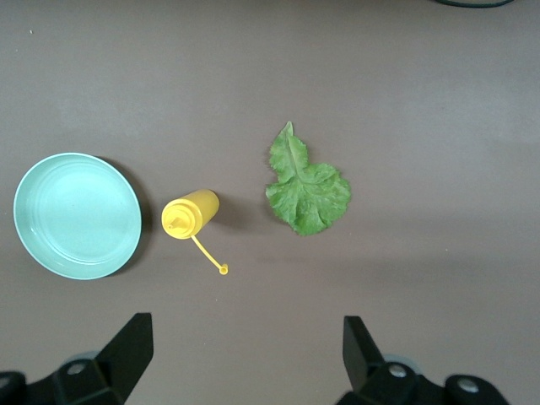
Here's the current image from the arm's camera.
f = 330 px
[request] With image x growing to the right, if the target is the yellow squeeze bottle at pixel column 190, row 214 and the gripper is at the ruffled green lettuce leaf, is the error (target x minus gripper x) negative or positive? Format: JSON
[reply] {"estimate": "negative"}
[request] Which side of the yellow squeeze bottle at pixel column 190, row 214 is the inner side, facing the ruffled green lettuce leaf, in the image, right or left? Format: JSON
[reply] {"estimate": "right"}
